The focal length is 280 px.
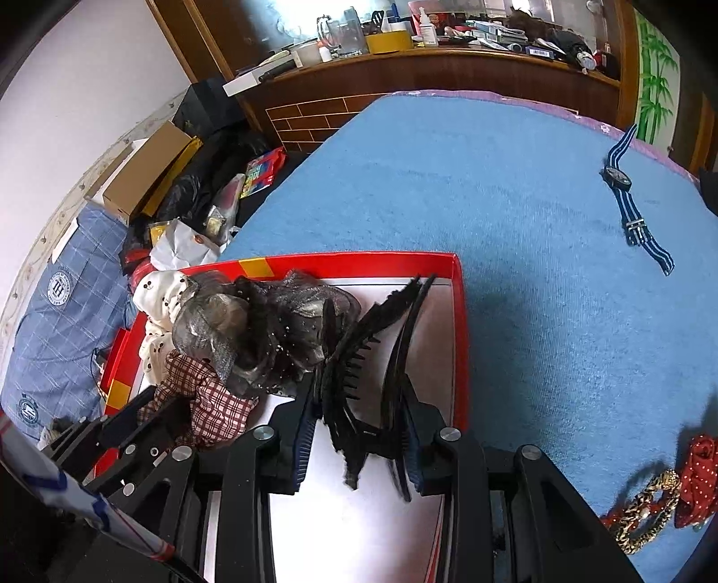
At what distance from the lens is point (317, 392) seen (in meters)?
0.110

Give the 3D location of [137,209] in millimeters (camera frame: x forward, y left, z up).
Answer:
(633, 689, 321)

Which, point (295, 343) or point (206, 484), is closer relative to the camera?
point (206, 484)

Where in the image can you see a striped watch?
(628, 202)

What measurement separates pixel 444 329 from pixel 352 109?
730 mm

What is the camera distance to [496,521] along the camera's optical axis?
0.309 feet

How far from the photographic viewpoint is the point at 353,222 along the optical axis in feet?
0.750

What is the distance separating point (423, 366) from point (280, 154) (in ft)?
2.761

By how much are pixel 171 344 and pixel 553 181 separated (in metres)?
0.361

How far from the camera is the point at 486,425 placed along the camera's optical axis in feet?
0.407

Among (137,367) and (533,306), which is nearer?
(533,306)

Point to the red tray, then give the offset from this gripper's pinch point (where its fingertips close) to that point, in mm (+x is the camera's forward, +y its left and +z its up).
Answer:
(462, 332), offset (-5, -51, 26)

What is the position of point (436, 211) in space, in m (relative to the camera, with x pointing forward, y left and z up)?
(0.210, -0.068, 0.081)

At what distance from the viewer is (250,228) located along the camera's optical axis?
273 mm

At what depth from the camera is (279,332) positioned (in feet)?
0.438

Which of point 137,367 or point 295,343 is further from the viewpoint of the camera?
point 137,367

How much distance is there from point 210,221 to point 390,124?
2.222 ft

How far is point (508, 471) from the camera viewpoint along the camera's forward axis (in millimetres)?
62

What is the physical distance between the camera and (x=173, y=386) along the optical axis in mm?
134

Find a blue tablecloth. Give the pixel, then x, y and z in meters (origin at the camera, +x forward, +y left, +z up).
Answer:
[516,202], at (0.195, -0.140, 0.093)
